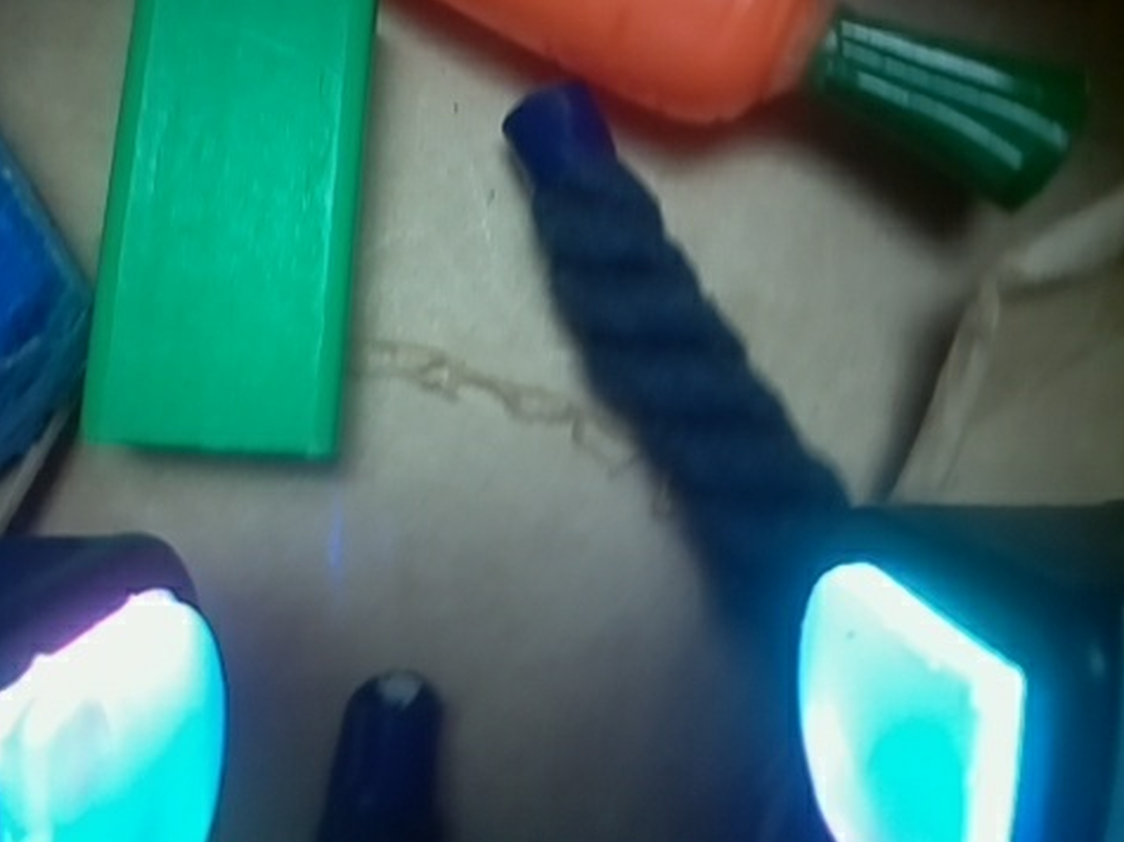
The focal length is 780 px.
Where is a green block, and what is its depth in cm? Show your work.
Position in the image: (223, 303)
Edge pixels: (110, 189), (355, 211)
Apparent size = sqrt((355 - 110)^2 + (211 - 189)^2) = 246 px
Physical size ≈ 2.8 cm
Distance from the camera = focal length * physical size / apparent size = 780 * 2.8 / 246 = 8.9 cm
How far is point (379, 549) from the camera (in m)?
0.100
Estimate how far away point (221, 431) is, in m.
0.086
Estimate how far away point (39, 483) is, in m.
0.101
